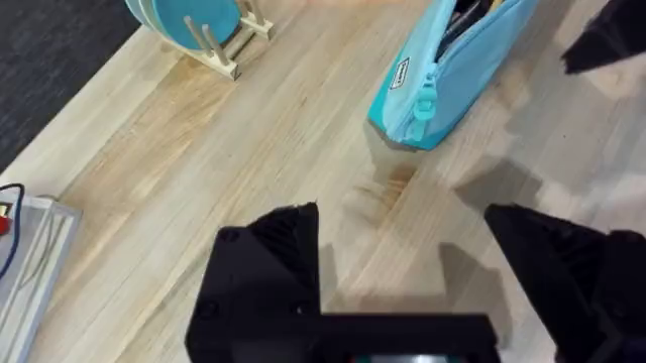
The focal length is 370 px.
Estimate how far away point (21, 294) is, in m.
0.37
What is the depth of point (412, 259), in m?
0.34
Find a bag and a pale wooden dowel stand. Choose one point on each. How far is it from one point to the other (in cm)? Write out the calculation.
Bag: pixel (431, 90), depth ≈ 29.8 cm
Pale wooden dowel stand: pixel (216, 55), depth ≈ 42.6 cm
Gap in the image plane ≈ 22.2 cm
Depth gap = 42.6 - 29.8 = 12.8 cm
Straight-line distance = √(gap in the image plane² + depth gap²) = √(22.2² + 12.8²) = 25.6 cm
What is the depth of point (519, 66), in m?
0.39
